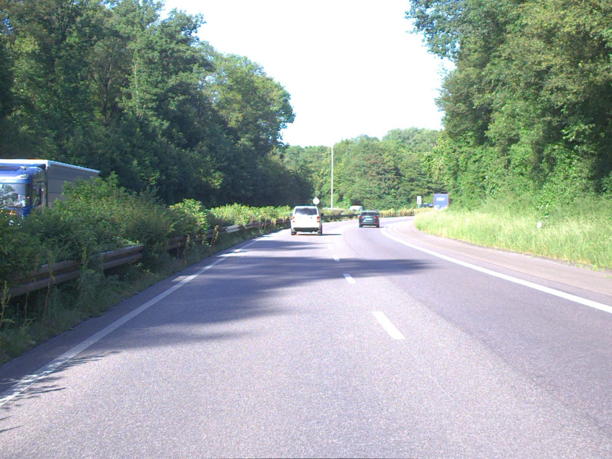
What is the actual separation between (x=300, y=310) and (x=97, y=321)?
3379 millimetres

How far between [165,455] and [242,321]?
960 cm

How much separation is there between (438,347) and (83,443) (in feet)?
22.0

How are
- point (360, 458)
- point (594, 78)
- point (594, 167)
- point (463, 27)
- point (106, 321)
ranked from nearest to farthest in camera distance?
point (360, 458), point (106, 321), point (594, 78), point (594, 167), point (463, 27)

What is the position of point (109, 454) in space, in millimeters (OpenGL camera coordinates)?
(-1244, -1418, -8299)

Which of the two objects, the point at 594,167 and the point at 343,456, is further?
the point at 594,167

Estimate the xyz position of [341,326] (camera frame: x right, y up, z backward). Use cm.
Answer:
(47, -127, -1721)

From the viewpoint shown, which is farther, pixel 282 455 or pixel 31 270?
pixel 31 270

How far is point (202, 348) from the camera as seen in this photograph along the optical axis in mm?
14424

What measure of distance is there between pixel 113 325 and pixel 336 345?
12.1ft

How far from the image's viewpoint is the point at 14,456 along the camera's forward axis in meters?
8.16

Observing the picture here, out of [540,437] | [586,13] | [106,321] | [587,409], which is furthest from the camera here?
[586,13]

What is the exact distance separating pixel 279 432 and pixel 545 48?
4351 cm

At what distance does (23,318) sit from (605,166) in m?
40.5

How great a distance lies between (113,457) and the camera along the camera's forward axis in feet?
26.8

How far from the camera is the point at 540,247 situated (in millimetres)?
44892

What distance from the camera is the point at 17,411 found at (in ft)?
32.5

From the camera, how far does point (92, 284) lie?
18924mm

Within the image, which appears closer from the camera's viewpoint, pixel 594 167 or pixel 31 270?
pixel 31 270

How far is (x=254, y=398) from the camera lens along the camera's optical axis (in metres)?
10.7

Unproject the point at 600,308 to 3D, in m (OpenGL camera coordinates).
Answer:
(4.66, -1.24, -20.74)

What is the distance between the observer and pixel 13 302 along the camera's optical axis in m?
15.5

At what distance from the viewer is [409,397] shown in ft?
35.2
